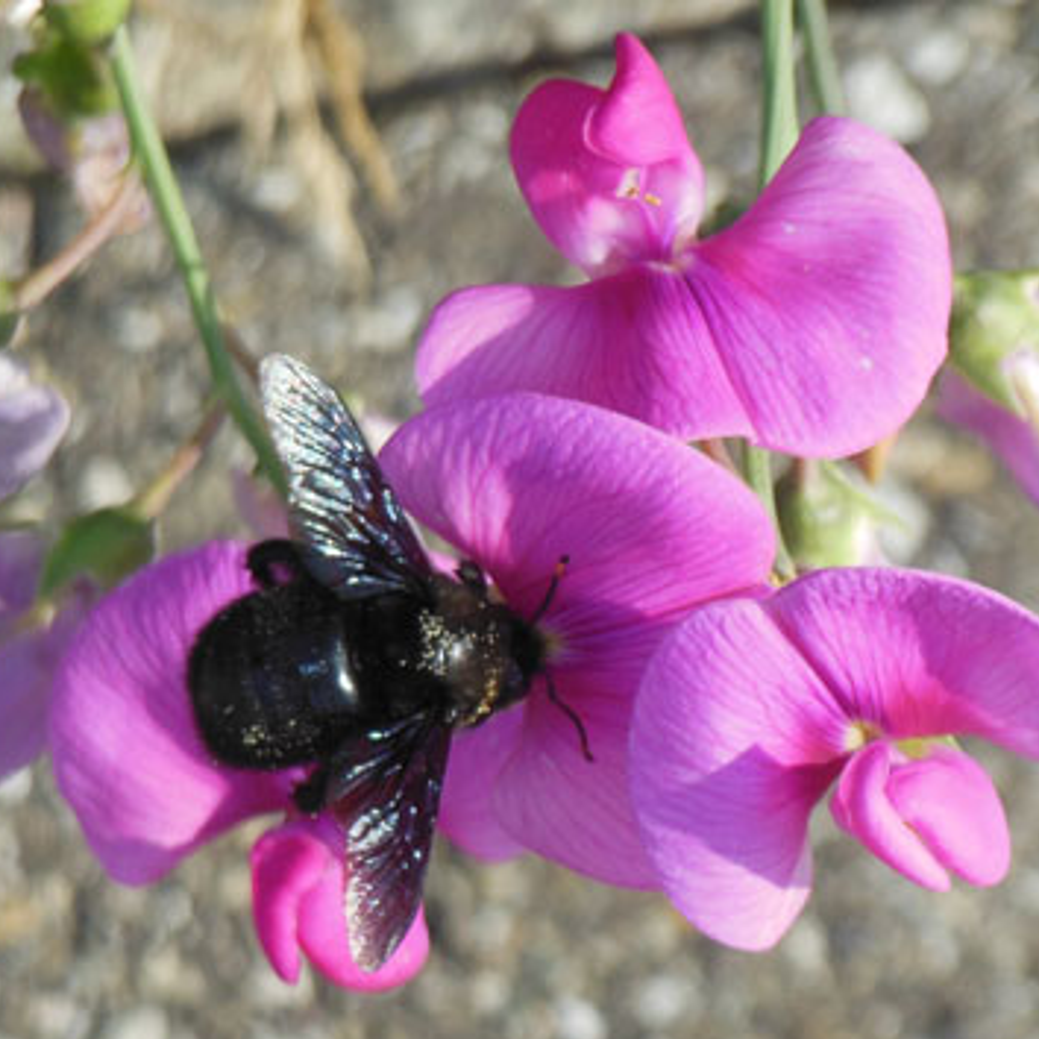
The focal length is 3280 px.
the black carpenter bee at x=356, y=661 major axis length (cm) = 3.7
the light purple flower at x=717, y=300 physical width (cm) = 3.0
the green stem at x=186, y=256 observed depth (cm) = 21.1
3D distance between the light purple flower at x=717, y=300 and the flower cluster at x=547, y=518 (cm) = 1.7
